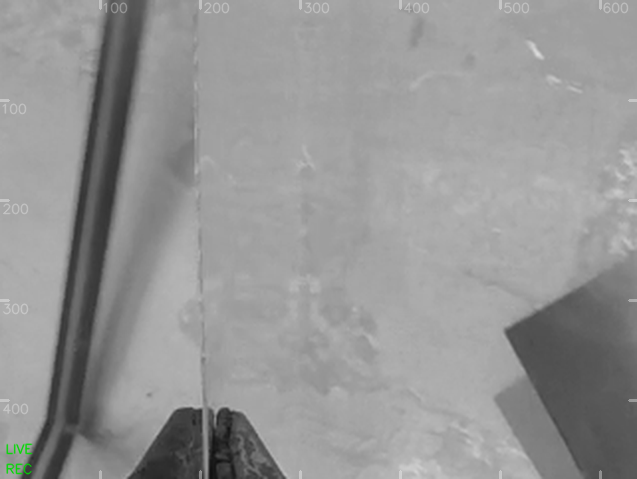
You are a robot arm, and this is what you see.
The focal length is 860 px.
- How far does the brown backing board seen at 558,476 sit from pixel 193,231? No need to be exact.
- 22 cm.
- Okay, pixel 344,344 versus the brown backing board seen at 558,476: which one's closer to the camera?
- The brown backing board seen at 558,476.
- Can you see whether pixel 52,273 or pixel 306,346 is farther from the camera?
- Pixel 52,273.
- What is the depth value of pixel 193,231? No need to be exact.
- 45 cm.
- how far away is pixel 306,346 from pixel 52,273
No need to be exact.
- 21 cm.
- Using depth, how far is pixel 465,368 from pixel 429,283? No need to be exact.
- 4 cm.
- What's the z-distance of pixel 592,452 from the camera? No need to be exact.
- 32 cm.
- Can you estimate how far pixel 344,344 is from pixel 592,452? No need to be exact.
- 12 cm.
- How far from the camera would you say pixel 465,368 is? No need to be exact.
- 35 cm.
